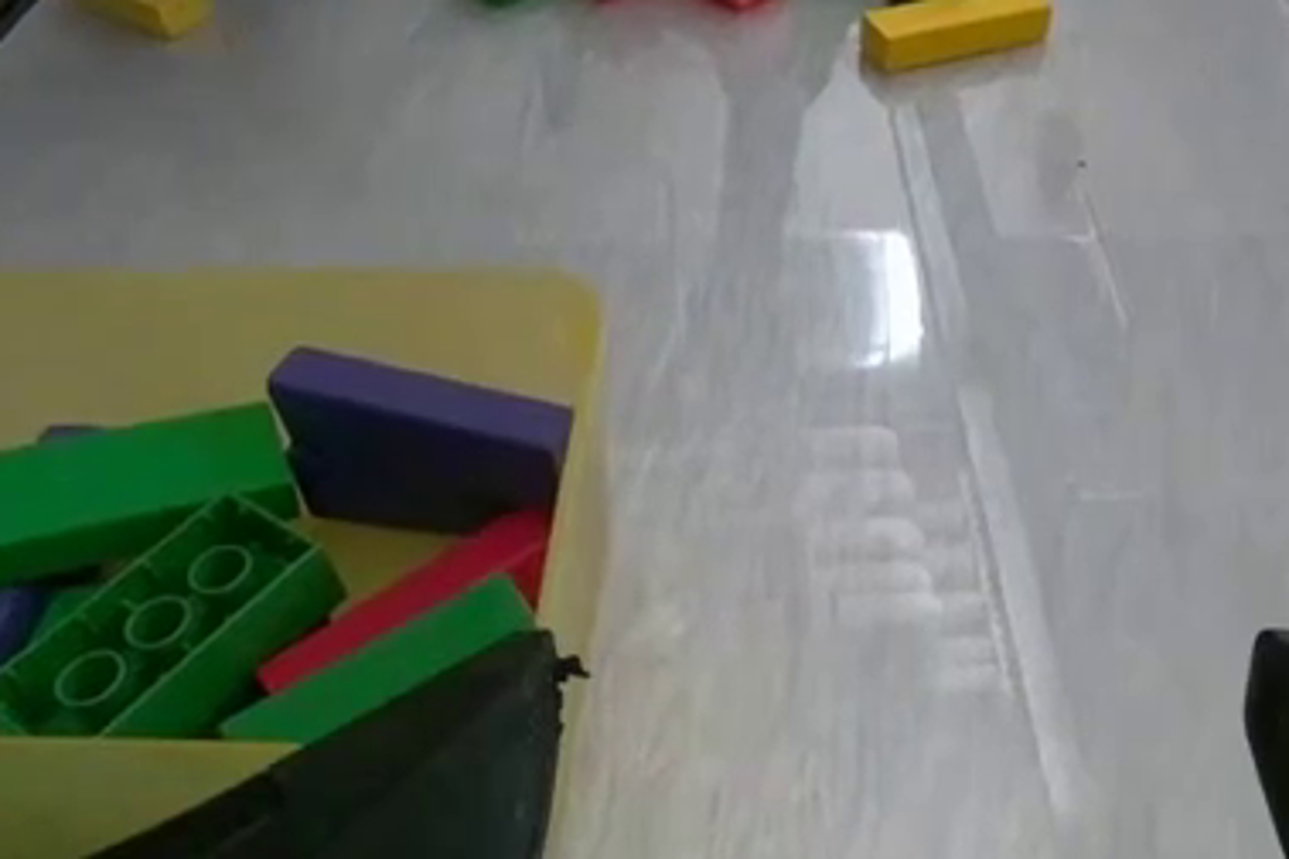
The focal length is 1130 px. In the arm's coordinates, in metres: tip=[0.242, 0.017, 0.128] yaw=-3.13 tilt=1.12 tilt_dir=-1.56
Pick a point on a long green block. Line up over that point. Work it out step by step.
Long green block: at (18, 516)
Going straight down, the gripper lands: below the picture
Error right in the picture ≈ -0.184 m
Error up in the picture ≈ 0.109 m
Picture right, in the arm's axes = (cos(yaw), sin(yaw)) = (cos(-3.13), sin(-3.13)) = (-1.000, -0.012)
Picture up, in the arm's axes = (-sin(yaw), cos(yaw)) = (0.012, -1.000)
Move = error right × picture right + error up × picture up = -0.184 × (-1.000, -0.012) + 0.109 × (0.012, -1.000) = (0.185, -0.107) m
Goal = tip + move = (0.242, 0.017) + (0.185, -0.107) = (0.427, -0.090) m
Length of the move = √(0.185² + (-0.107)²) = 0.214 m
Lined up before moving (within 0.02 m)? 0.214 ≥ 0.02, so no
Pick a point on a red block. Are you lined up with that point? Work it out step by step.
Red block: at (502, 550)
Going straight down, the gripper lands: below the picture
Error right in the picture ≈ -0.078 m
Error up in the picture ≈ 0.111 m
Picture right, in the arm's axes = (cos(yaw), sin(yaw)) = (cos(-3.13), sin(-3.13)) = (-1.000, -0.012)
Picture up, in the arm's axes = (-sin(yaw), cos(yaw)) = (0.012, -1.000)
Move = error right × picture right + error up × picture up = -0.078 × (-1.000, -0.012) + 0.111 × (0.012, -1.000) = (0.079, -0.110) m
Goal = tip + move = (0.242, 0.017) + (0.079, -0.110) = (0.321, -0.093) m
Length of the move = √(0.079² + (-0.110)²) = 0.135 m
Lined up (within 0.02 m)? 0.135 ≥ 0.02, so no
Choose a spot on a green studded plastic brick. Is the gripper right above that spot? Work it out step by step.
Green studded plastic brick: at (141, 669)
Going straight down, the gripper lands: below the picture
Error right in the picture ≈ -0.151 m
Error up in the picture ≈ 0.079 m
Picture right, in the arm's axes = (cos(yaw), sin(yaw)) = (cos(-3.13), sin(-3.13)) = (-1.000, -0.012)
Picture up, in the arm's axes = (-sin(yaw), cos(yaw)) = (0.012, -1.000)
Move = error right × picture right + error up × picture up = -0.151 × (-1.000, -0.012) + 0.079 × (0.012, -1.000) = (0.152, -0.077) m
Goal = tip + move = (0.242, 0.017) + (0.152, -0.077) = (0.394, -0.060) m
Length of the move = √(0.152² + (-0.077)²) = 0.170 m
Lined up (within 0.02 m)? 0.170 ≥ 0.02, so no
